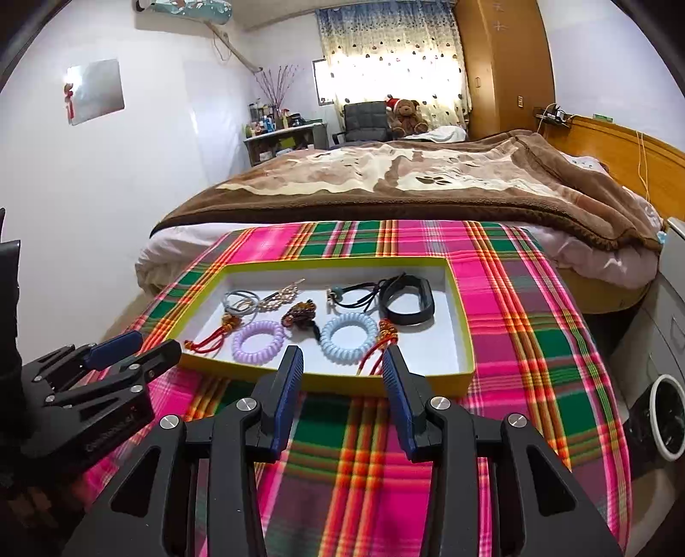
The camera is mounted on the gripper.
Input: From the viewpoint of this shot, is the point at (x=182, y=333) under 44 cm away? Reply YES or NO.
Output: YES
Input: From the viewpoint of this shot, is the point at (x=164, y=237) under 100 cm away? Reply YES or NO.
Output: YES
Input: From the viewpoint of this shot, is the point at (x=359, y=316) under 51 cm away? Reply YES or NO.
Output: YES
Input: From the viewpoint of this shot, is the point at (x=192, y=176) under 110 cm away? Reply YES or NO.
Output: NO
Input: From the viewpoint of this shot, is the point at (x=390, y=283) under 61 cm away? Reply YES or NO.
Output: YES
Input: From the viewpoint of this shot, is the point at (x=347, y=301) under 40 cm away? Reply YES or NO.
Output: YES
